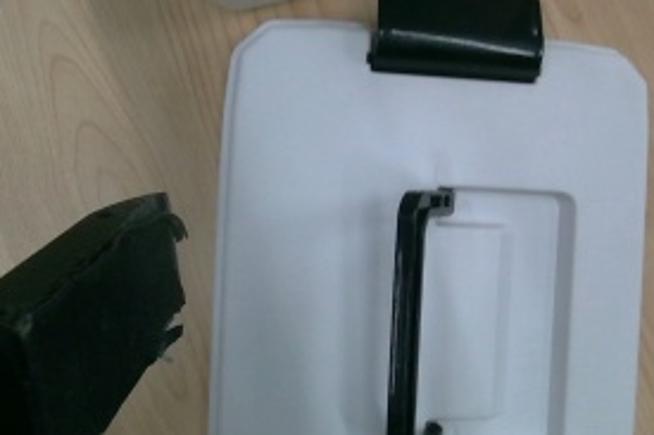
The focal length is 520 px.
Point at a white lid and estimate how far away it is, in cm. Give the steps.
Position in the image: (303, 253)
Endpoints: (217, 241), (639, 260)
Apparent size = √((639 − 217)² + (260 − 241)²) = 422 px
True size ≈ 17.4 cm
Distance = focal length × true size ÷ apparent size = 520 × 17.4 ÷ 422 = 21.4 cm
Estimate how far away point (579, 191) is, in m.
0.214
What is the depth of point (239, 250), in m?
0.198
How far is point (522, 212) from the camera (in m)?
0.215
